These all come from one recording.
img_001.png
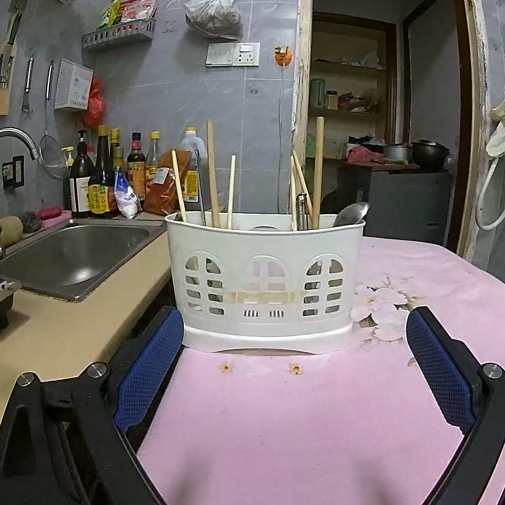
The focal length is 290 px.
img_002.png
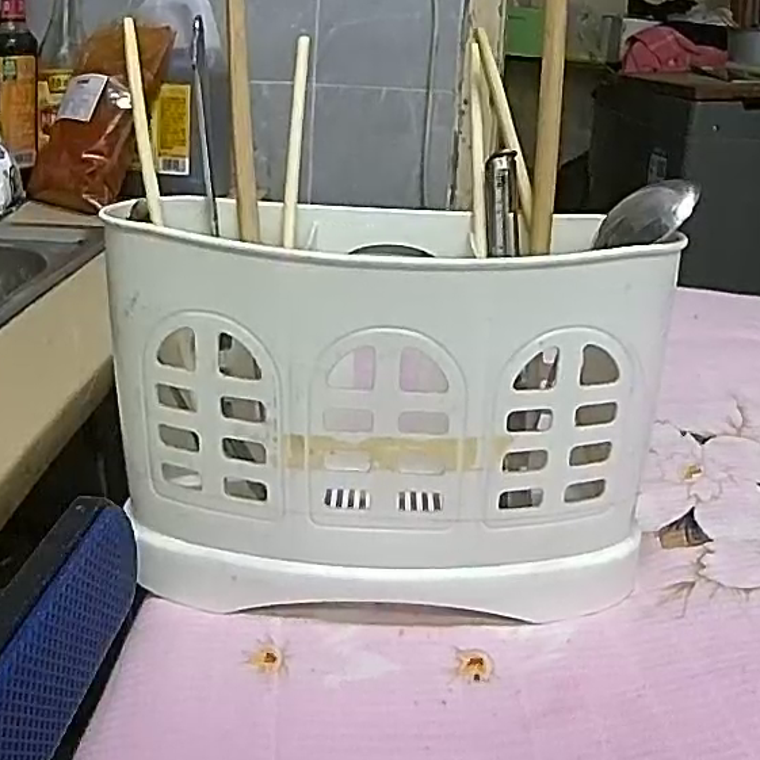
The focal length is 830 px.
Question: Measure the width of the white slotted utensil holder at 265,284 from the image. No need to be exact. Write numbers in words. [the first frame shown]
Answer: one hundred seventy-two millimetres

